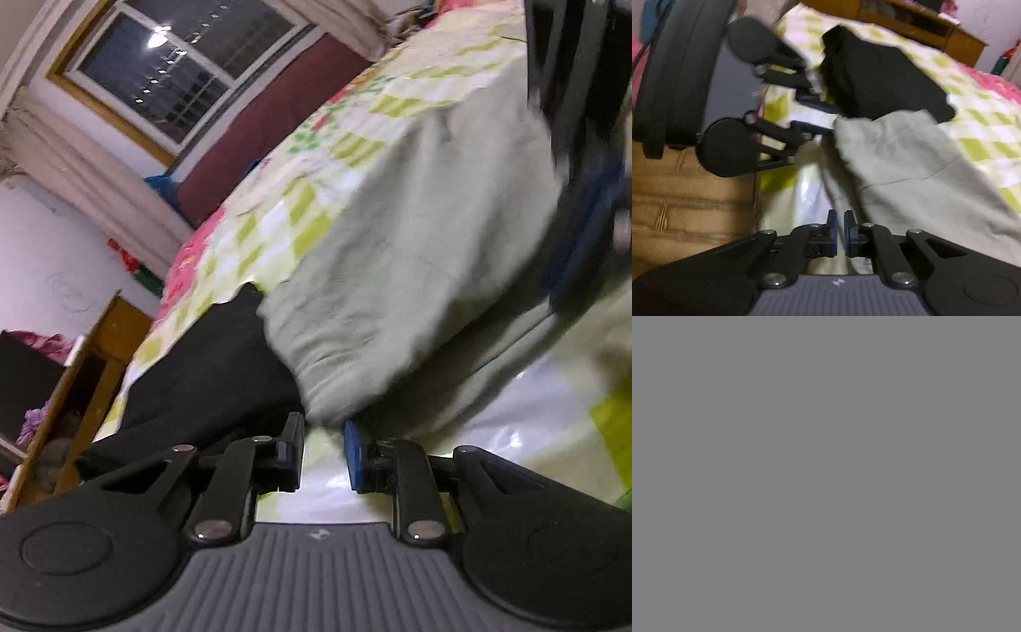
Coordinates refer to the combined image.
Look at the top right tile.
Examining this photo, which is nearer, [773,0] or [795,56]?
[795,56]

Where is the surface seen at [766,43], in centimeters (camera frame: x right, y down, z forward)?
(-4.8, -8.9, 14.9)

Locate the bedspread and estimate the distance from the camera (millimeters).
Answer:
(809, 189), 223 millimeters

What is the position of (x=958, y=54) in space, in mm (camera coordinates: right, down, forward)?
(922, -748, 1213)

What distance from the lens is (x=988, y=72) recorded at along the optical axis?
1873 millimetres

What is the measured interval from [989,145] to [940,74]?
32.4 cm

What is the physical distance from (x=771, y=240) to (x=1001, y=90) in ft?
3.82

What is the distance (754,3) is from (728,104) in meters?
1.56

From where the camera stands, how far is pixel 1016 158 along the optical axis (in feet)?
1.04

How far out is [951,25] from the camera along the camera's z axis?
3.539 ft

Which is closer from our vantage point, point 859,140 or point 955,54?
point 859,140

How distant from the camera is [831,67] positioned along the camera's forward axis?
12.34 inches

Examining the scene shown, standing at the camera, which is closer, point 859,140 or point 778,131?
point 778,131

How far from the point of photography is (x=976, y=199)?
176 millimetres

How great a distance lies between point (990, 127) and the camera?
0.38 meters

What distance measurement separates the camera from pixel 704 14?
2.92 inches

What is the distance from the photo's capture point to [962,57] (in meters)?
1.23

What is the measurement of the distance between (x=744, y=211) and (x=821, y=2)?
1.10 m
